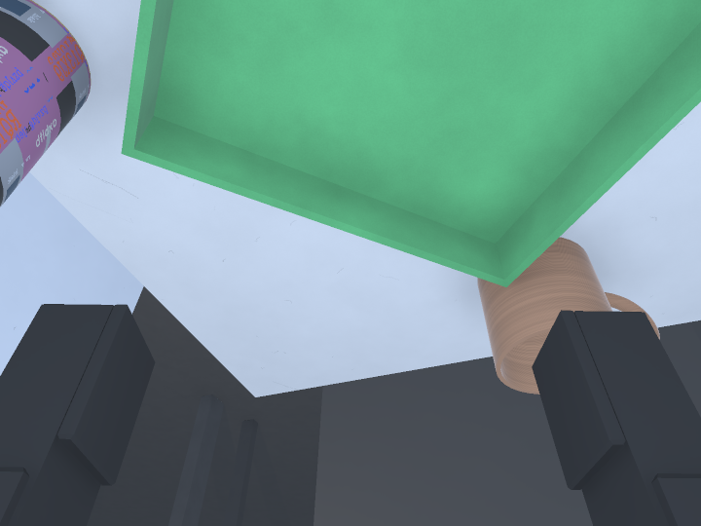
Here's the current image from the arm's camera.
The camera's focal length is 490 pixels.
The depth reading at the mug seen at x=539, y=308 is 29.6 centimeters.
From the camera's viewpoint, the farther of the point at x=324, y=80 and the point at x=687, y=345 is the point at x=687, y=345.
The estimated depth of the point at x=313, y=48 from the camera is 24.3 centimeters.
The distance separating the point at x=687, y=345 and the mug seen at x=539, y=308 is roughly 40.1 centimeters.
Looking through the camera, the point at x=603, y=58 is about 24.4 centimeters away.
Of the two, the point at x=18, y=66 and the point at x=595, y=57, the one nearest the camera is the point at x=18, y=66.
